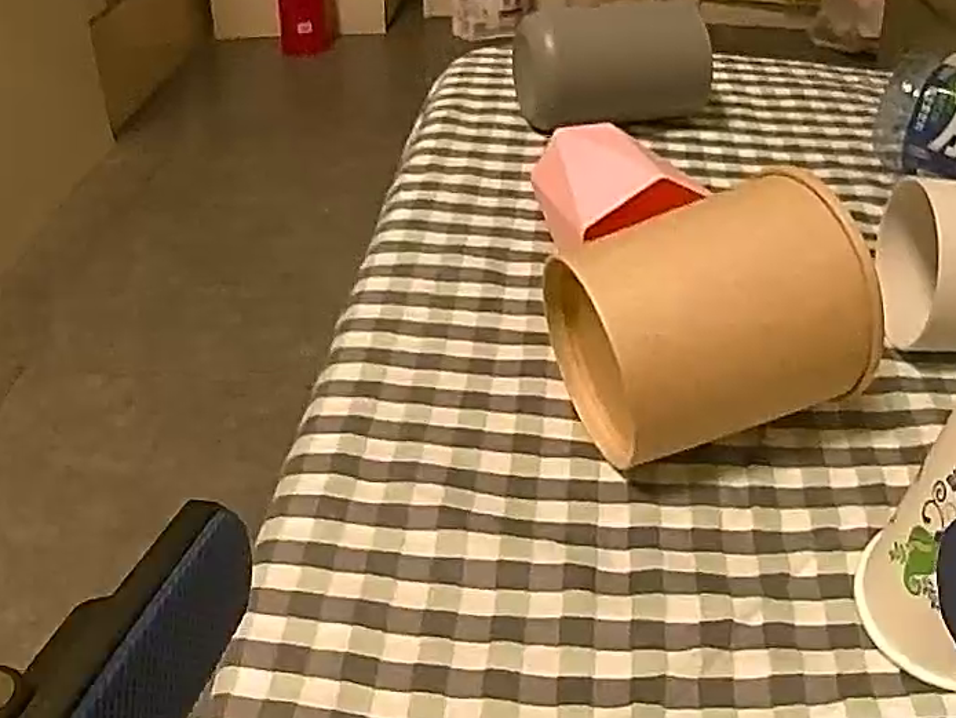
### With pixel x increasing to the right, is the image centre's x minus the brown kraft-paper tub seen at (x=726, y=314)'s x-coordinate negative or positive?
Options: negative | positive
negative

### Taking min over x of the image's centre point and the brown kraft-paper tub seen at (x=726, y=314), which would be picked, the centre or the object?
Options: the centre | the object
the centre

